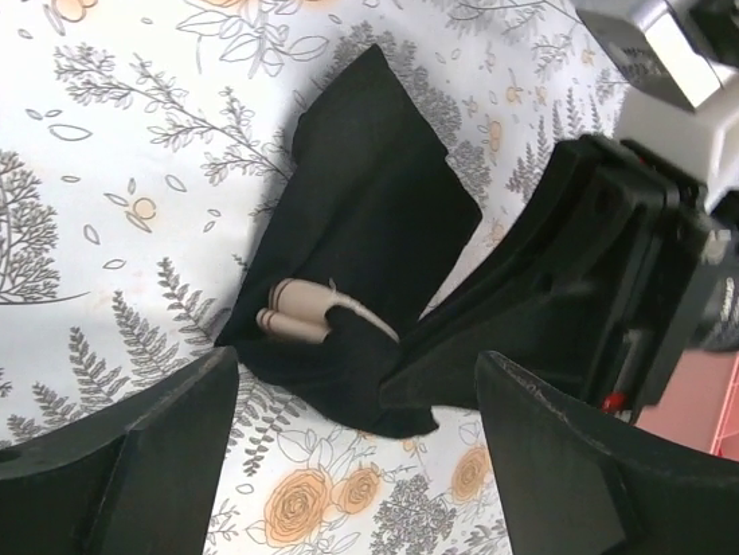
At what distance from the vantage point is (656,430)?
0.497 meters

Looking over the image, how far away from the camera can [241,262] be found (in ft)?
0.686

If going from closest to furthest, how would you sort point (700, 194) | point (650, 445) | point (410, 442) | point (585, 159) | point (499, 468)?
point (650, 445)
point (499, 468)
point (700, 194)
point (585, 159)
point (410, 442)

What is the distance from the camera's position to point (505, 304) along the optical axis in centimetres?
19.1

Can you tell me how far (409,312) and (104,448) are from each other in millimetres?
198

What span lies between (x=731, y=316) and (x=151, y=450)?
19.2 centimetres

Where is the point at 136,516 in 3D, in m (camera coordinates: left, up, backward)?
(0.038, -0.039, -0.083)

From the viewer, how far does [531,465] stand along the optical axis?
10.3 centimetres

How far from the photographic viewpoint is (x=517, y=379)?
0.118 metres

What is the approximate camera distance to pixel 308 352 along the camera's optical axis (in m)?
0.197

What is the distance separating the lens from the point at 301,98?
21.5 centimetres

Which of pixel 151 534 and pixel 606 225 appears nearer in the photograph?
pixel 151 534

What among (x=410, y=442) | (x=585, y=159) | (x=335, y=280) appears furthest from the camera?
(x=410, y=442)

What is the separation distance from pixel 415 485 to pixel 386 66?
0.767ft

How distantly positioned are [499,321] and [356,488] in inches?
5.58

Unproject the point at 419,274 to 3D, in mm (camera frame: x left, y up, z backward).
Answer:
(-25, 1, -265)

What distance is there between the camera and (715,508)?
0.165 ft

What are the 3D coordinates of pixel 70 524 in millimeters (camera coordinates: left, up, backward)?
(38, -31, -64)

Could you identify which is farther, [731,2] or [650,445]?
[731,2]

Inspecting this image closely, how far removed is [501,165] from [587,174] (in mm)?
131

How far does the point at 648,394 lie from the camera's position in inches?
7.48

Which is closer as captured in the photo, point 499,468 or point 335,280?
point 499,468

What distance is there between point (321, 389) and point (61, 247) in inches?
4.09
